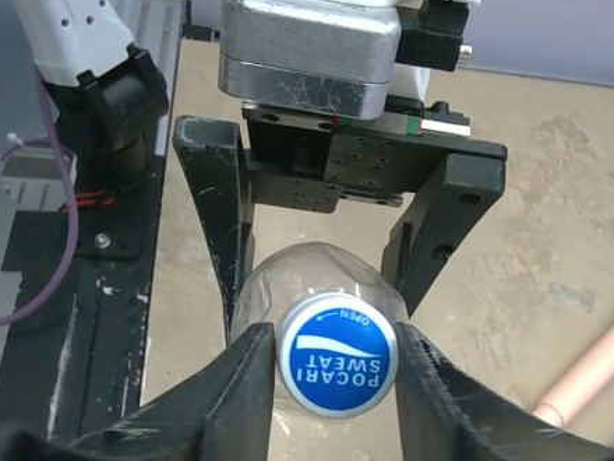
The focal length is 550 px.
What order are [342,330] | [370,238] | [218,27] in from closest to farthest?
[342,330] < [370,238] < [218,27]

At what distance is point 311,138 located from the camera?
0.731ft

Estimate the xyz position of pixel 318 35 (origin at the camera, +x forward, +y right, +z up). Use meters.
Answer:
(0.128, 0.003, 0.044)

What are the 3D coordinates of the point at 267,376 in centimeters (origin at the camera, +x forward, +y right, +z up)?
(12.3, -0.9, -3.3)

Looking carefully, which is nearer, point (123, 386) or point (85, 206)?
point (123, 386)

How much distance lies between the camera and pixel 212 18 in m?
0.763

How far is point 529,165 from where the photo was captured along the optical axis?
67.8cm

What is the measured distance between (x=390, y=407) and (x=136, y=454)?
44.5 cm

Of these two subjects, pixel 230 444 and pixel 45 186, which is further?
pixel 45 186

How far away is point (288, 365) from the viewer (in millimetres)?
129

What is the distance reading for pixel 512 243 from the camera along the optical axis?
603 mm

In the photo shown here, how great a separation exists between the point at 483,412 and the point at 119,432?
0.178 feet

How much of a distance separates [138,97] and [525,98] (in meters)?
0.527

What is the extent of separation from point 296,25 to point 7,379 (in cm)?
42.8

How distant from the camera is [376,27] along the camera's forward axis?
126mm

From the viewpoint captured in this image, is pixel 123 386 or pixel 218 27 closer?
pixel 123 386

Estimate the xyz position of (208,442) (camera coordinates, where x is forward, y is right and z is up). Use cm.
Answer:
(7.4, -1.4, -2.9)

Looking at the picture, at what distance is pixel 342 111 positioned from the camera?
13.8 centimetres

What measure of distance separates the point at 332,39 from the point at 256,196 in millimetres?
137

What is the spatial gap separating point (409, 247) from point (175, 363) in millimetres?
317

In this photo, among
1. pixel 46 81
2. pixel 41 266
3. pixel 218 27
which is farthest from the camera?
pixel 218 27

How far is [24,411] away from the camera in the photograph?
43.1 centimetres

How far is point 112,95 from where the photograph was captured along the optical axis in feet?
1.478
